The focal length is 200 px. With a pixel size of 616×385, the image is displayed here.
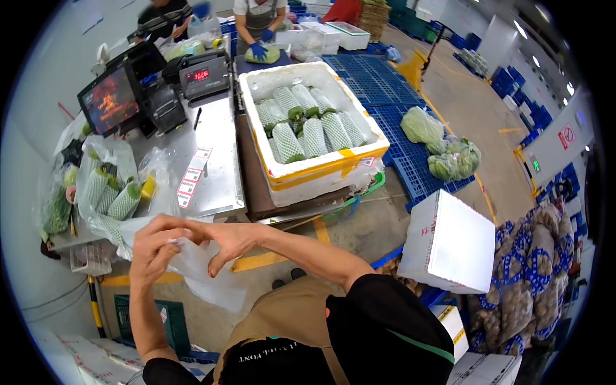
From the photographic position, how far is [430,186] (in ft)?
4.86

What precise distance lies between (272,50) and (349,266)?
158.0cm

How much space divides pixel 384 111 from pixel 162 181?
198.6 cm

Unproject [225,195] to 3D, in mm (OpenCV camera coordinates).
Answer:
(-248, 4, 624)

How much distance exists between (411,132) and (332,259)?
1751mm

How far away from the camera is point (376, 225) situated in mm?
1443

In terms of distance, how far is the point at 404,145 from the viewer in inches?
64.39

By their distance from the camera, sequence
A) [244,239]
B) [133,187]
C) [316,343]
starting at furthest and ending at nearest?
[133,187]
[244,239]
[316,343]

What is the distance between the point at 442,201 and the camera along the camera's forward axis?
80.3 cm

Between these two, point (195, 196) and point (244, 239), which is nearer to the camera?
point (244, 239)

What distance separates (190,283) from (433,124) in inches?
86.73

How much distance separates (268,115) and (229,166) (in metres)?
0.33

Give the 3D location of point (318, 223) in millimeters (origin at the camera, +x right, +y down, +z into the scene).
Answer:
(139, 207, 1436)

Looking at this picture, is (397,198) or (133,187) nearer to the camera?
(133,187)

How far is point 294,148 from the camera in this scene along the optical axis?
679 mm

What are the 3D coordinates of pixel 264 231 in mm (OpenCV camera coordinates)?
(-61, 64, 336)

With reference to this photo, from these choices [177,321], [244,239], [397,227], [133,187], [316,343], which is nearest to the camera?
[316,343]

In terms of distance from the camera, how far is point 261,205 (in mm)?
837

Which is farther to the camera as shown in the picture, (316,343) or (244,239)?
(244,239)

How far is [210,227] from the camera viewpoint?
0.974 ft

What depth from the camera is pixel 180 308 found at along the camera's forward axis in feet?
3.49

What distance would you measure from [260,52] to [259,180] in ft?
3.51

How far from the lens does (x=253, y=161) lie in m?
0.94
